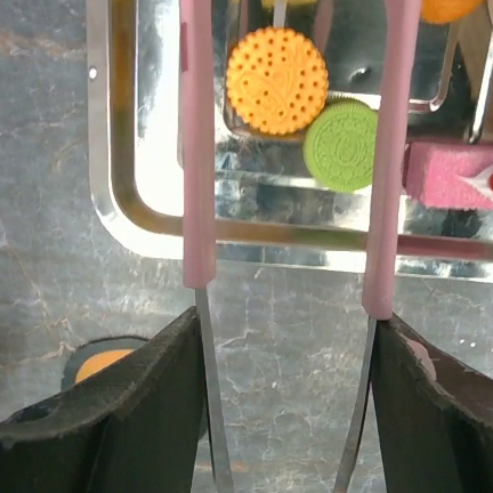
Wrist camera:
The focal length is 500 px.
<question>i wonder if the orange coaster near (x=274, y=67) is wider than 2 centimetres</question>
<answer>yes</answer>
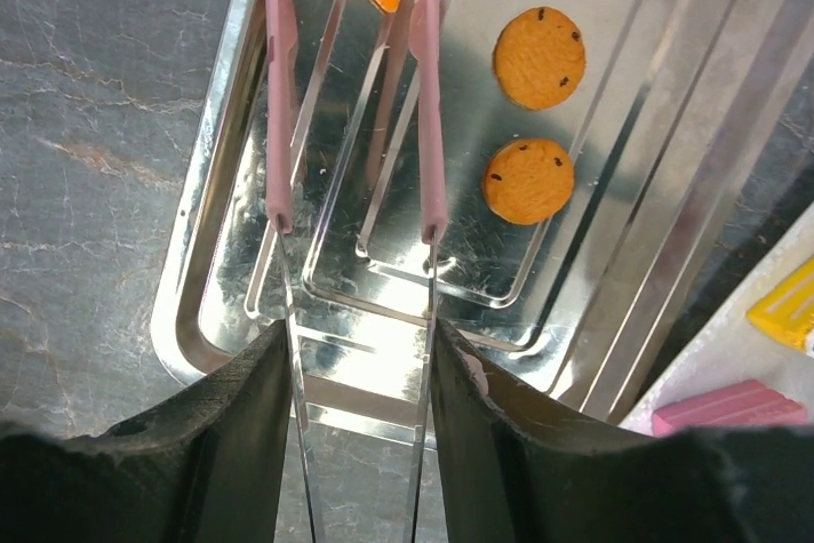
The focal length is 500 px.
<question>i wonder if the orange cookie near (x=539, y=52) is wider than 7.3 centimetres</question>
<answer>no</answer>
